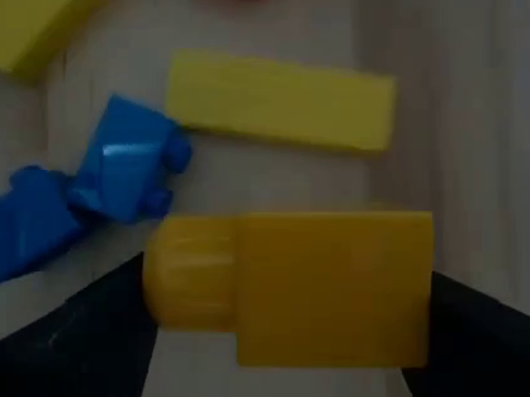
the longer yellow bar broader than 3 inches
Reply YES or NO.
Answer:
NO.
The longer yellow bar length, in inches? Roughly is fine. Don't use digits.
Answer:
Three inches.
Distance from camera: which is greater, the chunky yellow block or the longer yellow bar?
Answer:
The longer yellow bar.
